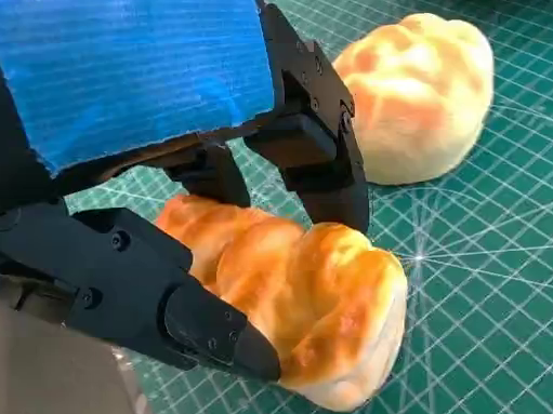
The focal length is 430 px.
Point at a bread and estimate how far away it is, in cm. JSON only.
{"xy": [417, 76], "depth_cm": 16.6}
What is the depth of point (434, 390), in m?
0.147
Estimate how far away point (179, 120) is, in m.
0.063
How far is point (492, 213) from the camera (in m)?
0.174
